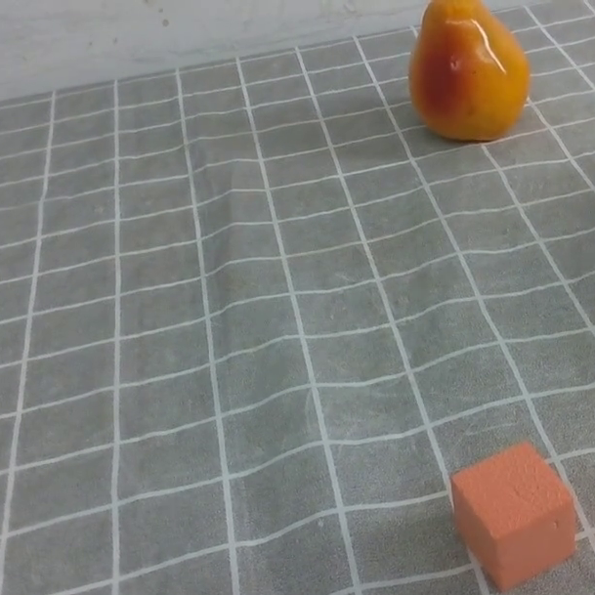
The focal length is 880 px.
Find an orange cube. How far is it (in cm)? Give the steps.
Position in the image: (516, 512)
Edges: (487, 457), (544, 572)
Apparent span = sqrt((544 - 487)^2 + (572 - 457)^2) = 128 px
Real span ≈ 5.0 cm
Depth = focal length * real span / apparent span = 880 * 5.0 / 128 = 34.4 cm
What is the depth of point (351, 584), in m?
0.354
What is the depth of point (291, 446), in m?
0.412
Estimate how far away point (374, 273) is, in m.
0.509
